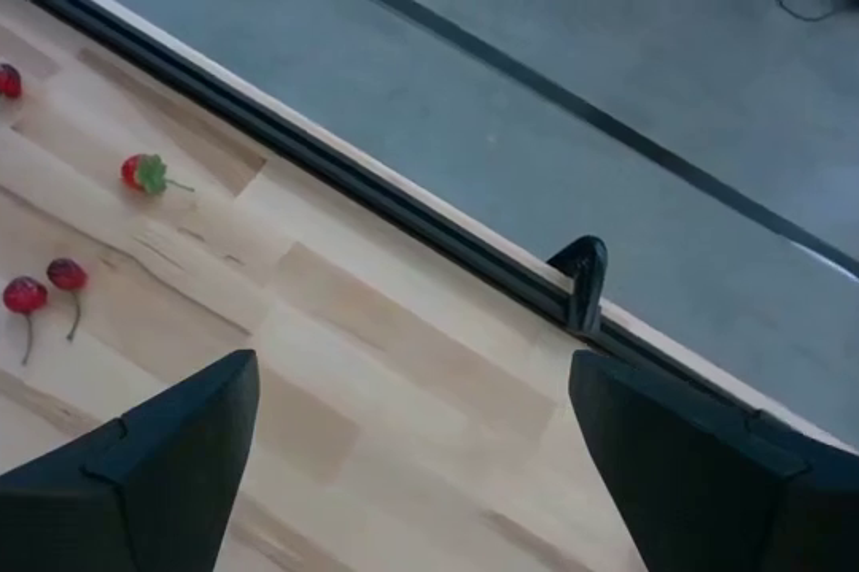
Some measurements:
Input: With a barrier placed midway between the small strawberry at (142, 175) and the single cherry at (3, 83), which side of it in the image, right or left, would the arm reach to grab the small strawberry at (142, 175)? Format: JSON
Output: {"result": "right"}
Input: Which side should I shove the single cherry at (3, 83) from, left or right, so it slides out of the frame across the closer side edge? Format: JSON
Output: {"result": "right"}
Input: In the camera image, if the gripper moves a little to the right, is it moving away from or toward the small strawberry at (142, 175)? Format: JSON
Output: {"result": "away from"}
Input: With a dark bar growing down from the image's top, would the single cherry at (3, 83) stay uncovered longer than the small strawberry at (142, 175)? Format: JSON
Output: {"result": "no"}
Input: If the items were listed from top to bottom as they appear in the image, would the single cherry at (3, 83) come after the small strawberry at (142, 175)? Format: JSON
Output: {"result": "no"}
